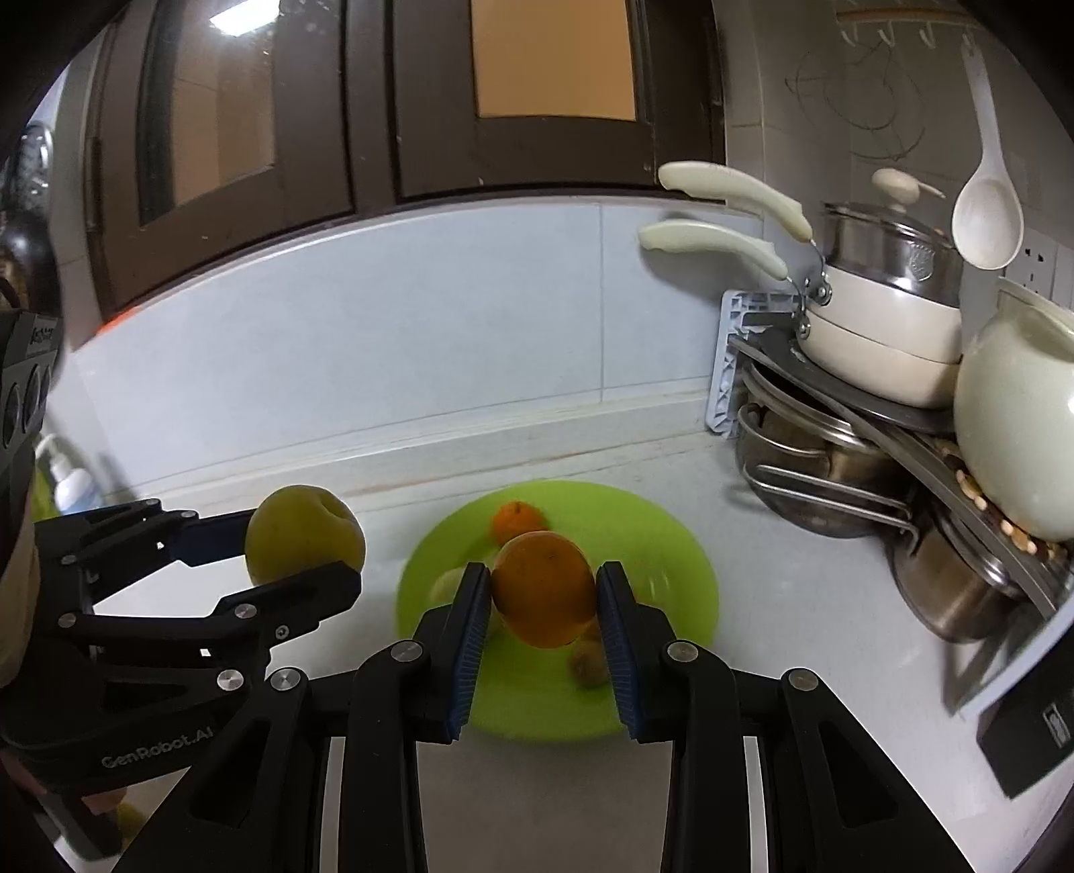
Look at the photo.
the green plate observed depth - 21.8cm
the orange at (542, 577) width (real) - 2.9cm
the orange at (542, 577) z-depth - 11.2cm
